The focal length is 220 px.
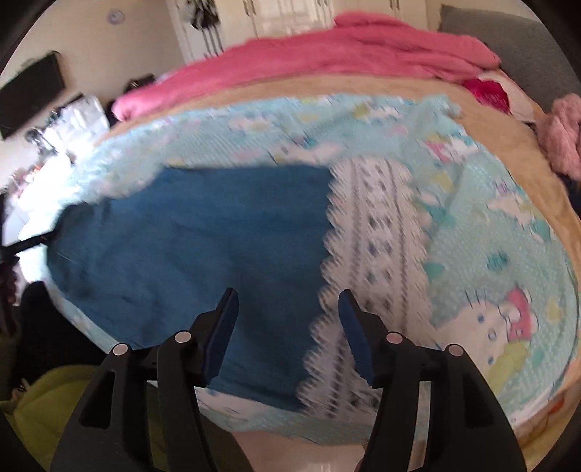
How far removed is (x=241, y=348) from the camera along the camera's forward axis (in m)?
0.125

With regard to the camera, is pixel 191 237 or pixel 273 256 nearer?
pixel 273 256

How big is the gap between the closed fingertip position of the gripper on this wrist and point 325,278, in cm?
2.7

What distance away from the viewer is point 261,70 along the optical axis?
1.992 ft

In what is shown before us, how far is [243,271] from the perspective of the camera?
15.6cm

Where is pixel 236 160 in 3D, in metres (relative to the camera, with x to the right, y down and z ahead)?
(-0.070, -0.107, 0.287)

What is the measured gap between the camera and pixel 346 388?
96 millimetres

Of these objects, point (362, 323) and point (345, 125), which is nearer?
point (362, 323)

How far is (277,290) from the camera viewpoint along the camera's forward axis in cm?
14.3

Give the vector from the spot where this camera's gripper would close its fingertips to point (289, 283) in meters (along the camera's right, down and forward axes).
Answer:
(0.000, -0.008, 0.014)

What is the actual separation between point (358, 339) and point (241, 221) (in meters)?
0.136

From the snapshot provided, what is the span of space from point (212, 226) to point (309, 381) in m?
0.143

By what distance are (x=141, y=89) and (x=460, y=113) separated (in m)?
1.216

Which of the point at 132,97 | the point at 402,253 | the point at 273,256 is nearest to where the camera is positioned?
the point at 402,253

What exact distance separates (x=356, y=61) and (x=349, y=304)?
85.2cm

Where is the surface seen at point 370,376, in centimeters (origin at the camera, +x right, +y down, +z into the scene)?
(2.8, 4.7, 6.2)

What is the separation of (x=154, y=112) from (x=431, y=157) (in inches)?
38.70

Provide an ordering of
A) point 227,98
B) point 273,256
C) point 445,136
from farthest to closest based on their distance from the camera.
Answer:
point 227,98, point 445,136, point 273,256

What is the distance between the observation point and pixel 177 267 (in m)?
0.166

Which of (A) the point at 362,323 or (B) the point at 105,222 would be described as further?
(B) the point at 105,222

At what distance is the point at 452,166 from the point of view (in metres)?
0.210

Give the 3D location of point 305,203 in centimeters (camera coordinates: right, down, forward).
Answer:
(1.5, -3.0, 18.3)

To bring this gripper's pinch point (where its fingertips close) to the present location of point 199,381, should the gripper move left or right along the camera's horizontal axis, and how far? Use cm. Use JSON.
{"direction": "left", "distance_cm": 3.1}

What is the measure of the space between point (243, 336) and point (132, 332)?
9.8 centimetres

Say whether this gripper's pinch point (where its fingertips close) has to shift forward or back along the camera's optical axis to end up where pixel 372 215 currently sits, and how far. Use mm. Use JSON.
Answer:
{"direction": "forward", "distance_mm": 27}

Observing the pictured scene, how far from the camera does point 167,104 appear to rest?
0.684 meters

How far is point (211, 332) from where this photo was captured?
7.8cm
